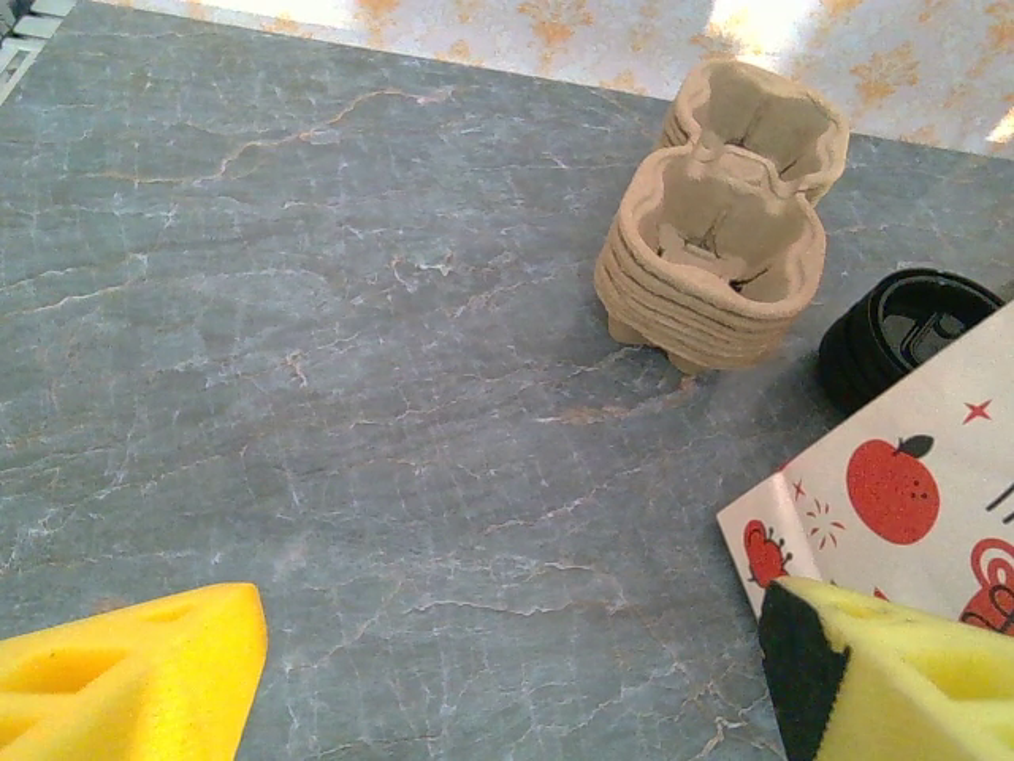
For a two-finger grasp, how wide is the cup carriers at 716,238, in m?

about 0.105m

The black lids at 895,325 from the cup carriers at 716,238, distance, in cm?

about 11.2cm

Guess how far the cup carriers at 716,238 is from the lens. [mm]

about 362mm

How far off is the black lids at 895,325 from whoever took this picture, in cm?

about 35.2cm

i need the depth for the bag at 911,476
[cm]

about 20.4cm

